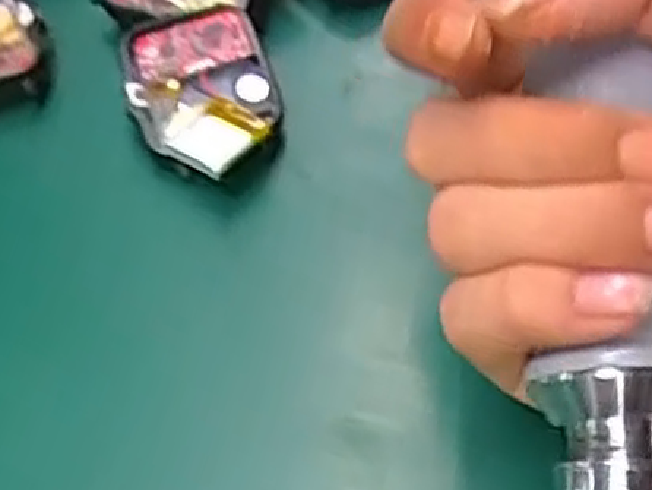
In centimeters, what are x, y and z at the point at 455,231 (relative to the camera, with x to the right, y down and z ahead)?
(2.3, -0.2, 19.8)

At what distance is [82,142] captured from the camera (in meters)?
0.310

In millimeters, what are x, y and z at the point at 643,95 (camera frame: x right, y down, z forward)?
(61, -29, 209)

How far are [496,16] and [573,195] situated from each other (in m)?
0.033

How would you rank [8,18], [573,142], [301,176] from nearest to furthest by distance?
[573,142], [301,176], [8,18]

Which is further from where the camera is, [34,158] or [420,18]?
[34,158]

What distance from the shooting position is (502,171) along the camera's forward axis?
191mm

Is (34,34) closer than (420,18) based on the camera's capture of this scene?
No

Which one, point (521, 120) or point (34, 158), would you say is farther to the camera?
point (34, 158)

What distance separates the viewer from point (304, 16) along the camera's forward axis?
330 mm

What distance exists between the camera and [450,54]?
188mm

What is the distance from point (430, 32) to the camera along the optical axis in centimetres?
19.3

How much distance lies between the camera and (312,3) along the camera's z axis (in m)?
0.328

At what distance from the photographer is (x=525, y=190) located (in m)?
0.187

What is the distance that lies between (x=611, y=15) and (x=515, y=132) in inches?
1.02

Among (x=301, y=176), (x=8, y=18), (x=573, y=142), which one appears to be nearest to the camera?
(x=573, y=142)

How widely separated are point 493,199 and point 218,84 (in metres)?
0.130

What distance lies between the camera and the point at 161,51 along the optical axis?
1.000 feet

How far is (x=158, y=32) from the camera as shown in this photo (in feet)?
1.005

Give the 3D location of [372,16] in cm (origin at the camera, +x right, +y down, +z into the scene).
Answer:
(1.3, -6.5, 31.7)

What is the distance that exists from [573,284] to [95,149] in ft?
0.545

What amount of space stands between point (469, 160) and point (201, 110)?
0.380ft
